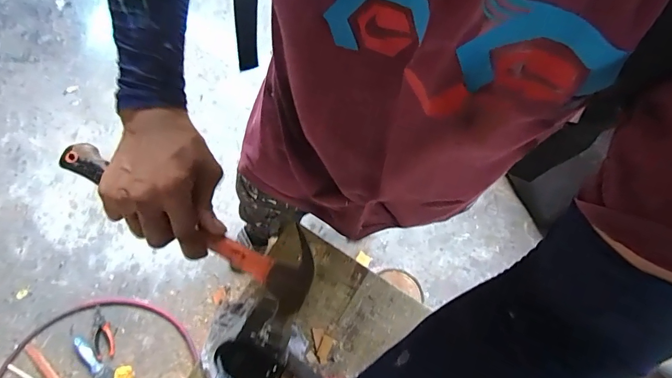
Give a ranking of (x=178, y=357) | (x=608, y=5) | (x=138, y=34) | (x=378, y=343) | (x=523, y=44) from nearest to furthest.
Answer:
(x=608, y=5)
(x=523, y=44)
(x=138, y=34)
(x=378, y=343)
(x=178, y=357)

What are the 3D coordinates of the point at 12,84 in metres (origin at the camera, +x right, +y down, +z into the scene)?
(-1.165, -0.376, 1.338)

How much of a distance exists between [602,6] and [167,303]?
132.9 centimetres

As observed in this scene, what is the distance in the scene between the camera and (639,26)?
143mm

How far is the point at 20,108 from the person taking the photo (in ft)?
4.31

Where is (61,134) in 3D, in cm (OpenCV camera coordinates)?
(-96.7, -19.1, 131.7)

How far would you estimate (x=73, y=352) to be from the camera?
46.62 inches

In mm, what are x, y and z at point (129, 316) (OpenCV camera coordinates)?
(-660, 407, 1202)

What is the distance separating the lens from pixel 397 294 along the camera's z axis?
0.74 m

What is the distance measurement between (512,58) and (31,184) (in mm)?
1564

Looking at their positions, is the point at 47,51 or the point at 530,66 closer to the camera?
the point at 530,66

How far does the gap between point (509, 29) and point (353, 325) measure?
2.101 feet

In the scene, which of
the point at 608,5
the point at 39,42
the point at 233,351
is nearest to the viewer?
the point at 608,5

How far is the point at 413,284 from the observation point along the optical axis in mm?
1018

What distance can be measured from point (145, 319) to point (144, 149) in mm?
1089

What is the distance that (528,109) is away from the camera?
209mm

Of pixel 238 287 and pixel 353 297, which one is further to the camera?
pixel 238 287

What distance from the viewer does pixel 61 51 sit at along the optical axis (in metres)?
1.38

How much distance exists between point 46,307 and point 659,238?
1531 millimetres

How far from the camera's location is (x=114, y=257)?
1.25m

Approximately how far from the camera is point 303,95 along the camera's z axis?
0.33 meters

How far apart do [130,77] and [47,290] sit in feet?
4.04
